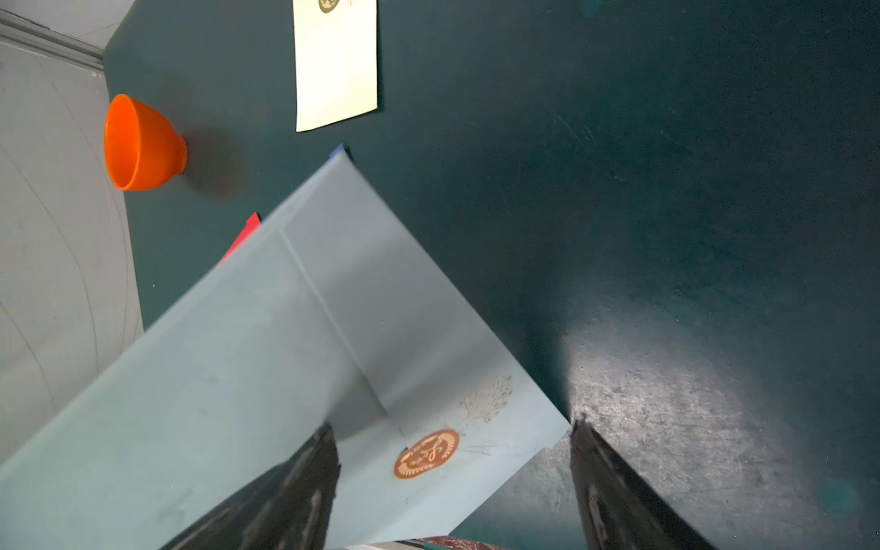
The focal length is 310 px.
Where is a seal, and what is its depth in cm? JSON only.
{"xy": [426, 453], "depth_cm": 13.8}
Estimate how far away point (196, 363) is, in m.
0.072
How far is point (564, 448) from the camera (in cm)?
21.2
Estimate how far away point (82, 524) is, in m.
0.068
